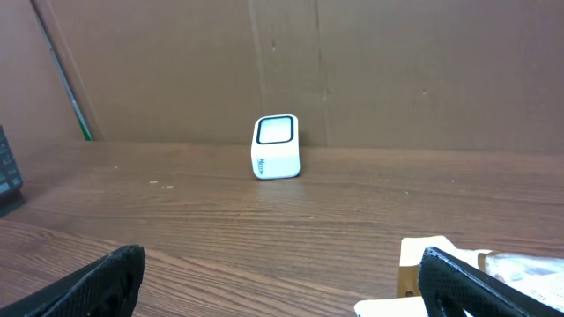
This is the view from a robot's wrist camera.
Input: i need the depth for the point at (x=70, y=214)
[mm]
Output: 527 millimeters
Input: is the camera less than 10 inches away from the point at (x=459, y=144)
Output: no
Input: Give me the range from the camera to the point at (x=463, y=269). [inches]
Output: 2.9 inches
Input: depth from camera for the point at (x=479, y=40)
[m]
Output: 0.472 meters
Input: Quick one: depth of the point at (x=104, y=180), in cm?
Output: 64.4 centimeters
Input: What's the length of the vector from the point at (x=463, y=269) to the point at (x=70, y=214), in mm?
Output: 634 millimeters
